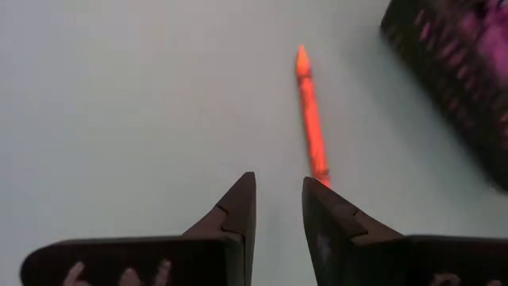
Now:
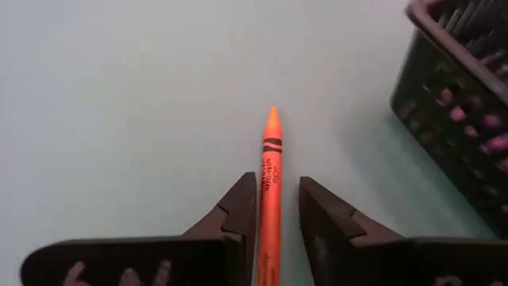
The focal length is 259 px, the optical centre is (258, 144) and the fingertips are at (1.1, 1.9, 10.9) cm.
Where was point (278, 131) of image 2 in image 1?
[309, 69]
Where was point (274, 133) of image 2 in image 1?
[306, 71]
